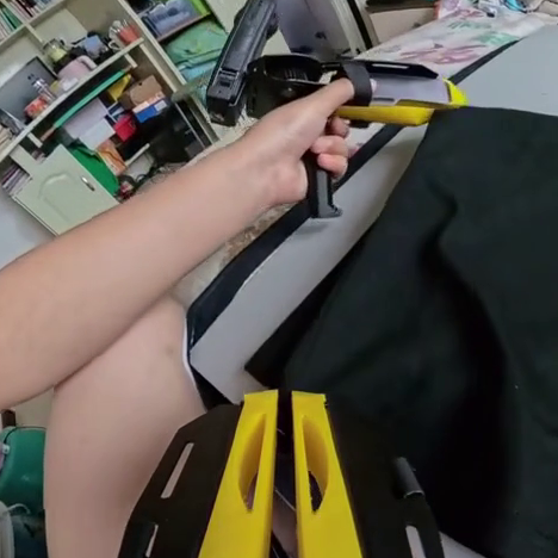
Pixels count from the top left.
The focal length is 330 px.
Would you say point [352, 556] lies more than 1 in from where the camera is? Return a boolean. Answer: True
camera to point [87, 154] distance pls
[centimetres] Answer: About 268.7 cm.
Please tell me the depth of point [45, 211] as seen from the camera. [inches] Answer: I'd estimate 92.2 in.
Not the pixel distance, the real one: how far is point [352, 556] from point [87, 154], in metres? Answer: The distance is about 3.333 m.
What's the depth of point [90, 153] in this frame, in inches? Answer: The depth is 106.8 in.
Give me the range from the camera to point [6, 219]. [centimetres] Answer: Depth: 242.8 cm.
